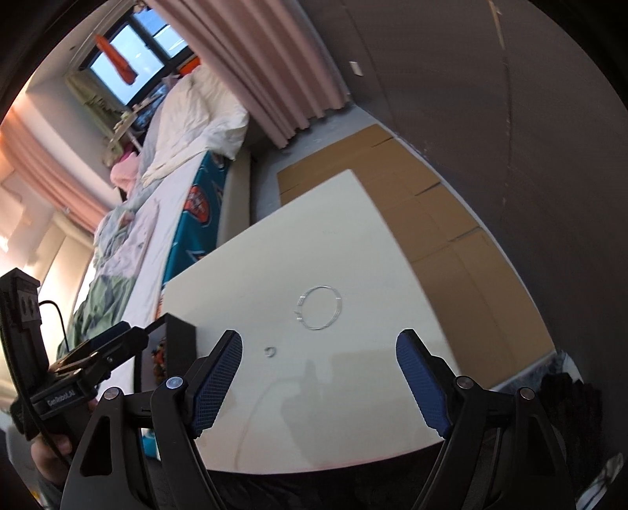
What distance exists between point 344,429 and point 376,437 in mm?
31

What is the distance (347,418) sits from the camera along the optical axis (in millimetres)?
186

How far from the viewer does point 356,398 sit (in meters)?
0.192

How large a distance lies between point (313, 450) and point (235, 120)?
4.774 ft

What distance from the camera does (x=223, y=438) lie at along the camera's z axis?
223 mm

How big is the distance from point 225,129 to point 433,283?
3.923 ft

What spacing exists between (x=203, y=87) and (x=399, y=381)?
6.161 feet

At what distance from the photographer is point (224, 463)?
20.1 centimetres

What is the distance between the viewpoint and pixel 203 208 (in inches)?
29.60

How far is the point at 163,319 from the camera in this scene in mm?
306

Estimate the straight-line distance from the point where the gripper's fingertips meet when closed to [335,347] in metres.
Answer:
0.108

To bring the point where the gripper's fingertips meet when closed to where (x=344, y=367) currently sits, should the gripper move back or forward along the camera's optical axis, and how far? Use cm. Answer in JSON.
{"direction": "forward", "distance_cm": 8.5}

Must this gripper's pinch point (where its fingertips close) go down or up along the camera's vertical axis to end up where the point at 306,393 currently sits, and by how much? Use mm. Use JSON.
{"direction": "down", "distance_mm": 85}

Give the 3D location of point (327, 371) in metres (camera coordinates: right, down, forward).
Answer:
(0.009, 0.098, 0.220)

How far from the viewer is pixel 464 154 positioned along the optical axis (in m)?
0.563

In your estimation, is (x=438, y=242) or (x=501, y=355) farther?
(x=438, y=242)

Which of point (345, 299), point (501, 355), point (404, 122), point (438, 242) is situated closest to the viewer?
point (345, 299)

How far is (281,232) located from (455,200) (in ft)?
2.297

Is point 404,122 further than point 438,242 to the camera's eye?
Yes

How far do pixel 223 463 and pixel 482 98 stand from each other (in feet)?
2.560

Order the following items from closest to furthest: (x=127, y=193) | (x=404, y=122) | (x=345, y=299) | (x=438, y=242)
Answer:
(x=345, y=299), (x=438, y=242), (x=404, y=122), (x=127, y=193)

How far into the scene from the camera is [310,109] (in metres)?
1.394

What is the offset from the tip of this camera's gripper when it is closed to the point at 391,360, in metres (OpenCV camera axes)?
(0.064, 0.043, 0.067)

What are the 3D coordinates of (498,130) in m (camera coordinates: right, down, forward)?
(0.397, -0.306, 0.352)

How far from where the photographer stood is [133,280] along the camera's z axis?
1.842 ft

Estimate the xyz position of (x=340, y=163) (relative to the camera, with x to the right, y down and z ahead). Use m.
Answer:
(0.116, -0.547, 1.156)

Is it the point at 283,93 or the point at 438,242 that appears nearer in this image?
the point at 438,242
